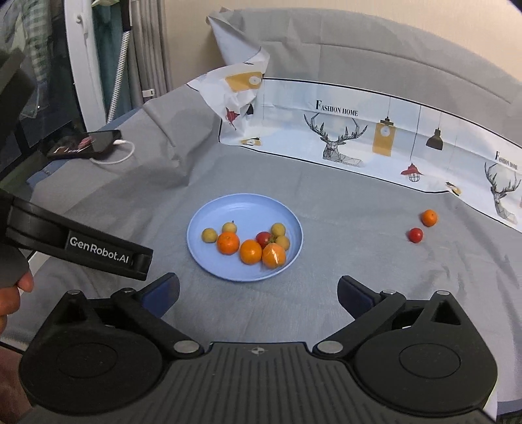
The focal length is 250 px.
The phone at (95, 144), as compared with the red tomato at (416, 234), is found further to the left in the image.
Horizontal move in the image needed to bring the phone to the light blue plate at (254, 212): right.
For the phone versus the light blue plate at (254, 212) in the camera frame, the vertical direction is up.
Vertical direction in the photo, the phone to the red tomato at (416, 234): down.
